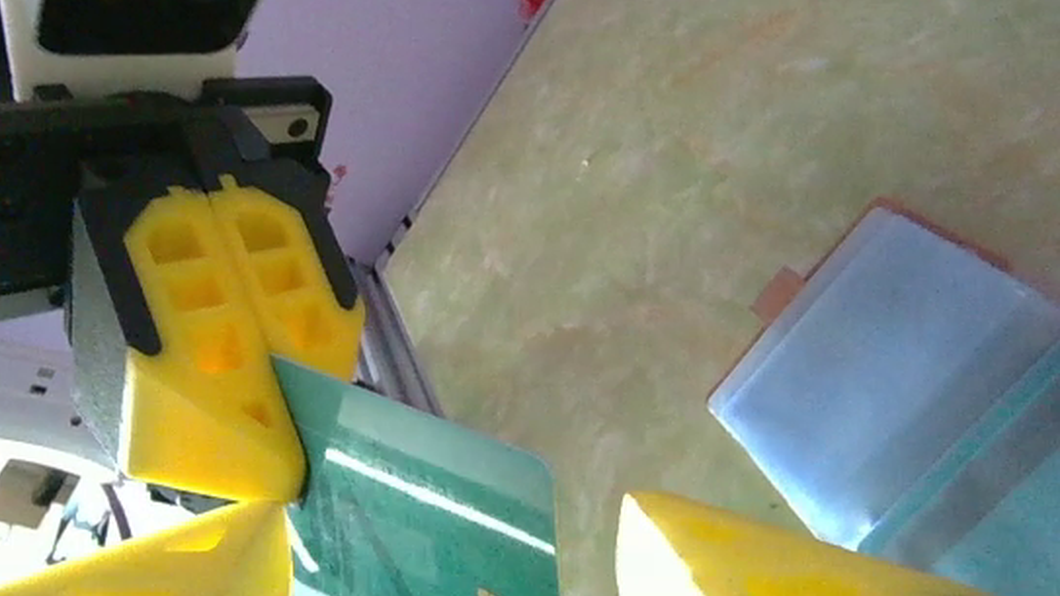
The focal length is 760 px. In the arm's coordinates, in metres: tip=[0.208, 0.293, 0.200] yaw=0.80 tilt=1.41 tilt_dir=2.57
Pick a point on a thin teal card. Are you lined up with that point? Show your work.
Thin teal card: at (416, 526)
Where the gripper would land if lowered straight down: (522, 558)
Offset right in the picture ~ -0.021 m
Offset up in the picture ~ 0.013 m
Picture right, in the arm's axes = (cos(yaw), sin(yaw)) = (cos(0.80), sin(0.80)) = (0.697, 0.717)
Picture up, in the arm's axes = (-sin(yaw), cos(yaw)) = (-0.717, 0.697)
Move = offset right * picture right + offset up * picture up = -0.021 * (0.697, 0.717) + 0.013 * (-0.717, 0.697) = (-0.024, -0.006) m
New position = tip + move = (0.208, 0.293) + (-0.024, -0.006) = (0.184, 0.287) m
Length of the move = sqrt((-0.024)**2 + (-0.006)**2) = 0.025 m
Lined up (within 0.02 m)? 0.025 >= 0.02, so no
